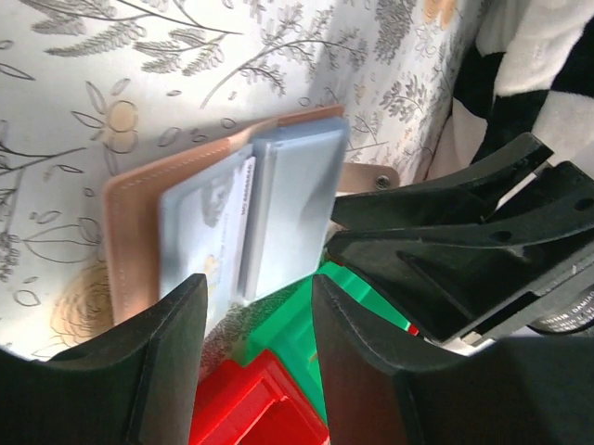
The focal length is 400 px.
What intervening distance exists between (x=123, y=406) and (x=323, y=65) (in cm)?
18.7

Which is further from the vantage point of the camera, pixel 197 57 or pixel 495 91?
pixel 495 91

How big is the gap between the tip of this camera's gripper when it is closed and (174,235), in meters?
0.035

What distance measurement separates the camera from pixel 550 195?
210 millimetres

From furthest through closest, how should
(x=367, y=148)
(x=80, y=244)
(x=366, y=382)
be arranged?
(x=367, y=148)
(x=80, y=244)
(x=366, y=382)

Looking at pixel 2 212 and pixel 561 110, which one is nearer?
pixel 2 212

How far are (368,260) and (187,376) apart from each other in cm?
12.6

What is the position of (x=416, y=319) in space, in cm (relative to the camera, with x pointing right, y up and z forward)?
(6.2, -5.1, 21.2)

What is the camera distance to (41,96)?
3.86 inches

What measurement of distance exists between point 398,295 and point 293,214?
0.230 ft

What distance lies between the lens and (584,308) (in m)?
0.208

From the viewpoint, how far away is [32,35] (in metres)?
0.091

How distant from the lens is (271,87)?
177mm

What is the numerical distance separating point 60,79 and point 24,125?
15mm

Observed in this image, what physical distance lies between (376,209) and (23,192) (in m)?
0.182

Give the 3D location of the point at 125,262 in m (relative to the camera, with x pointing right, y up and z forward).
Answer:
(-0.056, -0.013, 0.126)

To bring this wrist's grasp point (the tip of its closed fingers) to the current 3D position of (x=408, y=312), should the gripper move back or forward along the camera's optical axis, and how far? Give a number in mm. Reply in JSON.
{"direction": "forward", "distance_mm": 64}

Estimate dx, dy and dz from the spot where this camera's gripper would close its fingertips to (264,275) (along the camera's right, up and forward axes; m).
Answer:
(-0.004, -0.008, 0.065)

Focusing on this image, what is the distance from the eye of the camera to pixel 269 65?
0.555 feet

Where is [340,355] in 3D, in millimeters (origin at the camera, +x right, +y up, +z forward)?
(10, -30, 91)

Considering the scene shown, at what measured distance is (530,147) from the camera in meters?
0.224

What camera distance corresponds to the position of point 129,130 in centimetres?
12.5

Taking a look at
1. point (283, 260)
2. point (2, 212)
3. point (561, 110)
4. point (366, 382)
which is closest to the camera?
point (366, 382)

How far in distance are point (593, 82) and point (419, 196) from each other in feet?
0.724

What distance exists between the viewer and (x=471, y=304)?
0.203 metres

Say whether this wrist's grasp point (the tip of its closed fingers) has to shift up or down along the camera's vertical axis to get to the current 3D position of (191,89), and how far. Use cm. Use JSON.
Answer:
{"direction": "up", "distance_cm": 6.8}
